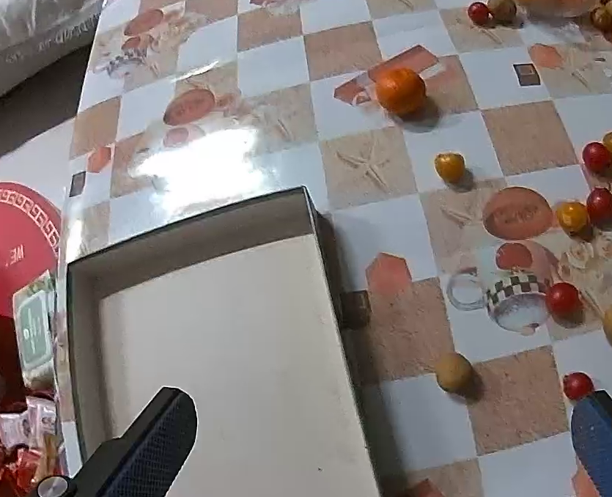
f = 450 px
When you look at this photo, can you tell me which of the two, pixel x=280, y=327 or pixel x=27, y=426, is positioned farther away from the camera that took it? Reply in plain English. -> pixel x=27, y=426
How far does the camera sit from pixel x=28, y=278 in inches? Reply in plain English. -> That's 25.2 inches.
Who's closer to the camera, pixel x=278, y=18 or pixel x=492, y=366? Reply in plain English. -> It's pixel x=492, y=366.
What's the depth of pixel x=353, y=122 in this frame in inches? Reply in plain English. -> Approximately 14.0 inches.
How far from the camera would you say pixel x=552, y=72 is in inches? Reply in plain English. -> Around 13.0 inches.
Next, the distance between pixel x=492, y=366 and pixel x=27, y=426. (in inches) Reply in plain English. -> That's roughly 22.8 inches.
